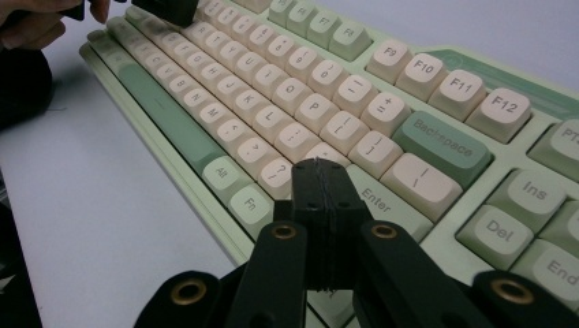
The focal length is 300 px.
If I'm looking through this camera, how far away is the green Backspace key? (in cm) No need to be exact. Leave out the unit.
Answer: 12
Work out how long the green Backspace key is. (in cm) No need to be exact. Leave out the unit.
Answer: 4
